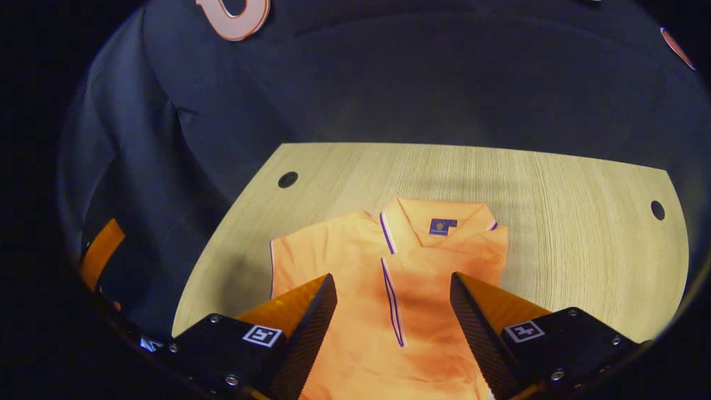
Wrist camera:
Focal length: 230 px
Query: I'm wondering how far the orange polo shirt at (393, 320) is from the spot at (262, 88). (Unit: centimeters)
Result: approximately 58.7 cm
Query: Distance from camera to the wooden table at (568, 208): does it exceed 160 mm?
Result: yes
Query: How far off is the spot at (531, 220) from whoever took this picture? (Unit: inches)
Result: approximately 10.6 in
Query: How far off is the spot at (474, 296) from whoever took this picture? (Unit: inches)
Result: approximately 4.1 in
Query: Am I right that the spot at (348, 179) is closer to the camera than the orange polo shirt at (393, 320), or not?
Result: no
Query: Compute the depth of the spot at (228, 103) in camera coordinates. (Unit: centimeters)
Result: approximately 49.1 cm
